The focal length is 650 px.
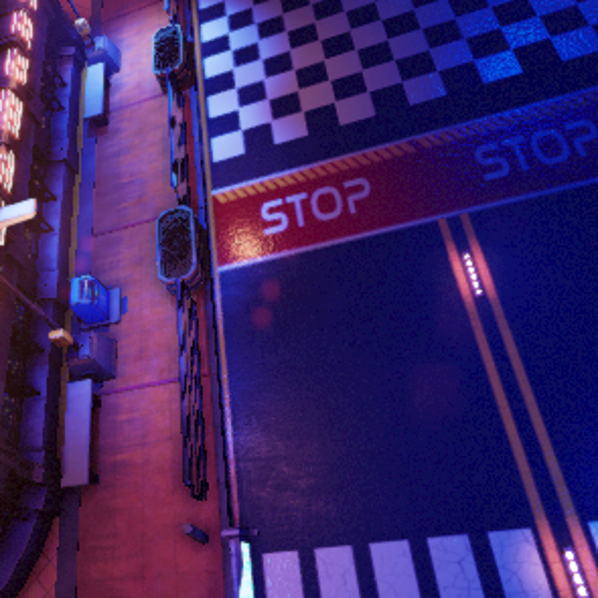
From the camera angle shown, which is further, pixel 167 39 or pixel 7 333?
pixel 167 39

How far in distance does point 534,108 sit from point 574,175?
7.29ft

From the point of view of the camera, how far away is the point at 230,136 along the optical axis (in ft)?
62.2

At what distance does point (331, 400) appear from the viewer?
14.5 metres

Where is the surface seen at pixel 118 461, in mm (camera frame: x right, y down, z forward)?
(-4200, 3726, 14503)

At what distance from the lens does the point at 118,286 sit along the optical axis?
16.9m

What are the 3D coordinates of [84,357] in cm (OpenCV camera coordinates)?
(-516, 141, 1482)

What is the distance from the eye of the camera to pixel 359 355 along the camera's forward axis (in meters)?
14.9

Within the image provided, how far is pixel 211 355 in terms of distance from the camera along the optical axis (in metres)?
15.4

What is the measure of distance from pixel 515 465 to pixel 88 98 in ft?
51.8

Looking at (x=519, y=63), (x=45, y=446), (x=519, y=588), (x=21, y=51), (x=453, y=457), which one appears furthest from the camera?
(x=519, y=63)

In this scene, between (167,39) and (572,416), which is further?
(167,39)

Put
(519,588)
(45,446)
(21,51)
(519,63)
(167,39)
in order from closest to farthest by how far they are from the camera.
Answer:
(519,588), (45,446), (21,51), (519,63), (167,39)

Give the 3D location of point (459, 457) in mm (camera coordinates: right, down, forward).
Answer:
(2888, 3013, 13539)

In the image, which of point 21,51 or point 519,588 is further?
point 21,51

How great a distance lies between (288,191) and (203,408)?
20.7ft

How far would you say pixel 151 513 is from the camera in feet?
45.3

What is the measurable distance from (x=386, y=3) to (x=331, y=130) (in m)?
5.04

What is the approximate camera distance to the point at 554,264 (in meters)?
15.1

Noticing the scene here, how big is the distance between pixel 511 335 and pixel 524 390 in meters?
1.18

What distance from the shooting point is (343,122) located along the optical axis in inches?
720

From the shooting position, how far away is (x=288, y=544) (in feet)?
43.5

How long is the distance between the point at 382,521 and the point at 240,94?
1285cm
